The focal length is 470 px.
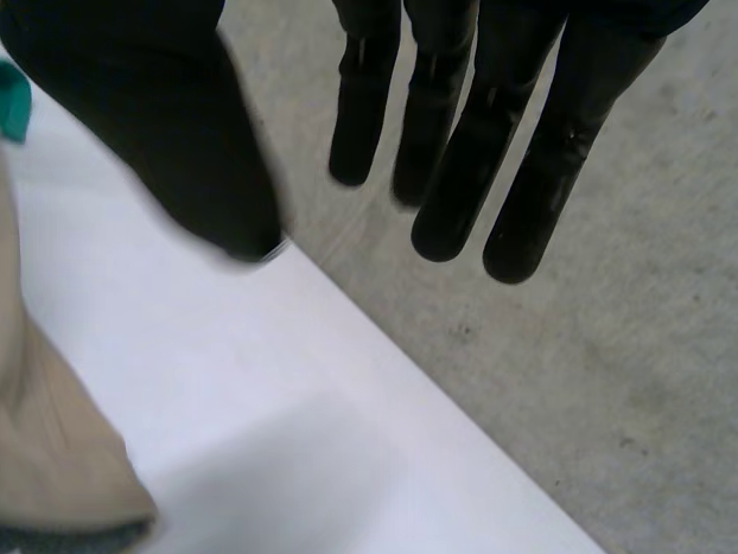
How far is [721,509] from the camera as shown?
0.459 m

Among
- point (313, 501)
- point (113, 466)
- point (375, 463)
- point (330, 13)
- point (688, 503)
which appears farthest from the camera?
point (330, 13)

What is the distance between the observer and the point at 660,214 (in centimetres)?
47.1

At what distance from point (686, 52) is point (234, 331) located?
1.665 feet

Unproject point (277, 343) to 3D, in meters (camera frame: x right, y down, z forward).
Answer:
(-0.084, 0.061, 0.430)

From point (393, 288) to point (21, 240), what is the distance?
395mm

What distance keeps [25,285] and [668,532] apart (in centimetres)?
61.7

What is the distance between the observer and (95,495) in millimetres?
224

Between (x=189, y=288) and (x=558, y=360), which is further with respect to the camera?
(x=558, y=360)

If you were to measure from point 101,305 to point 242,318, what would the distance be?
124 mm

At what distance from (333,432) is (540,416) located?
0.892 feet

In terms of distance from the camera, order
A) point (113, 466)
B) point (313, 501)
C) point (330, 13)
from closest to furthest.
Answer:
1. point (113, 466)
2. point (313, 501)
3. point (330, 13)

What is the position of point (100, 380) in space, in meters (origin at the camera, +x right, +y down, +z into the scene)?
(-0.163, 0.062, 0.280)

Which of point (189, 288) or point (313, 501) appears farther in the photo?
point (189, 288)

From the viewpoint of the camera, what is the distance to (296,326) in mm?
477

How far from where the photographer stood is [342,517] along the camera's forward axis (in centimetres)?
31.1

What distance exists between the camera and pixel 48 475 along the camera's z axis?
21.7 centimetres

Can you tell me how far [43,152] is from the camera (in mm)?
441

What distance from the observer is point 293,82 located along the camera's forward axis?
66.0 cm

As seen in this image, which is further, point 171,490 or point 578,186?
point 578,186

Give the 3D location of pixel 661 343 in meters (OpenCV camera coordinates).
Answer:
(0.298, 0.068, 0.475)

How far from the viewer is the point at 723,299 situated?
1.480ft

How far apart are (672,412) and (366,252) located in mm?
385
